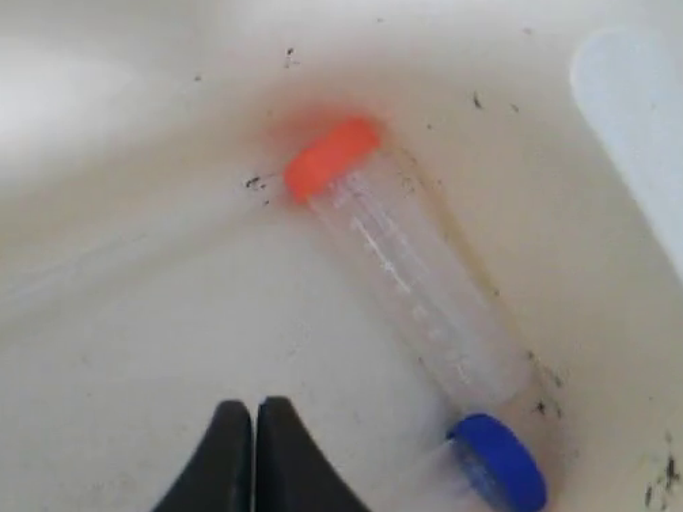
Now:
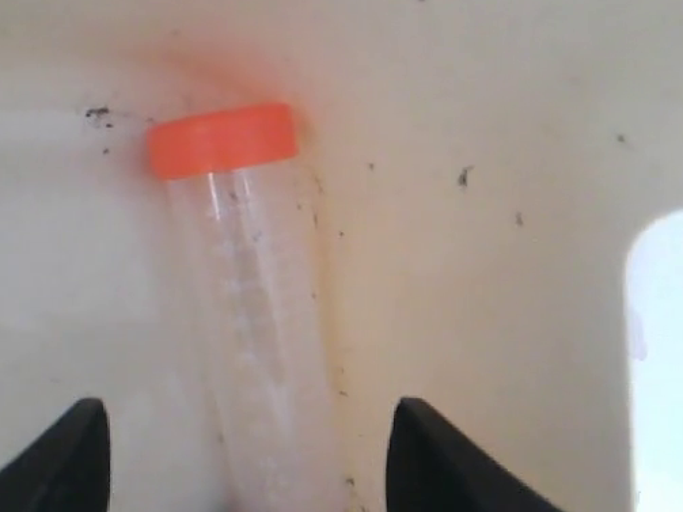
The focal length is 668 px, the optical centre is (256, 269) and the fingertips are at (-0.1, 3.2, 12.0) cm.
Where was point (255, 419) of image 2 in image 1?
[428, 326]
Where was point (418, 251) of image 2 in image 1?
[484, 164]
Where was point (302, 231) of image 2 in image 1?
[412, 193]
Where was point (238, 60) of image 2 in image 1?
[322, 108]
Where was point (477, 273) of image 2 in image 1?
[519, 157]
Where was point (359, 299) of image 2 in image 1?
[471, 219]
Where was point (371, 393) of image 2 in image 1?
[517, 284]
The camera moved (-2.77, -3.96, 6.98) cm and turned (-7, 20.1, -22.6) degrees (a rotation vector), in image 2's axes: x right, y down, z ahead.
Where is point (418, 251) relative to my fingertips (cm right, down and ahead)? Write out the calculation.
Match in image 1: (484, 164)
Lens distortion: small
Corrected for the turn = (484, 164) rotated by (7, -20.1, 22.6) degrees = (286, 137)
Disparity in x = 286 − 418 = -132 px
Pixels from centre = 286 − 256 = 30 px
Depth = (focal length × move right − pixels from centre × move ahead) ÷ disparity = (668 × (-2.77) − 30 × 6.98) ÷ (-132) = (-1850.36 − 209.4) ÷ (-132) = -2059.76 ÷ (-132) = 15.6 cm
Right of the camera = (x − centre x) × depth ÷ focal length = (418 − 256) × 15.6 ÷ 668 = 3.8 cm
Down from the camera = (y − centre y) × depth ÷ focal length = (251 − 269) × 15.6 ÷ 668 = -0.4 cm
Offset = (right, down, depth) − fingertips = (3.8, -0.4, 15.6) − (-0.1, 3.2, 12.0) = (3.9, -3.6, 3.6) cm
Between the fingers? no
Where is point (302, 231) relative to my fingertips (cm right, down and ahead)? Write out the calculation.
Match in image 1: (412, 193)
Lens distortion: small
Corrected for the turn = (412, 193) rotated by (7, -20.1, 22.6) degrees = (214, 133)
Disparity in y = 133 − 231 = -98 px
Pixels from centre = 133 − 269 = -136 px
Depth = (focal length × move down − pixels from centre × move ahead) ÷ disparity = (668 × (-3.96) − (-136) × 6.98) ÷ (-98) = (-2645.28 − (-949.28)) ÷ (-98) = -1696 ÷ (-98) = 17.3 cm
Right of the camera = (x − centre x) × depth ÷ focal length = (302 − 256) × 17.3 ÷ 668 = 1.2 cm
Down from the camera = (y − centre y) × depth ÷ focal length = (231 − 269) × 17.3 ÷ 668 = -1.0 cm
Offset = (right, down, depth) − fingertips = (1.2, -1.0, 17.3) − (-0.1, 3.2, 12.0) = (1.3, -4.2, 5.3) cm
Between the fingers? no
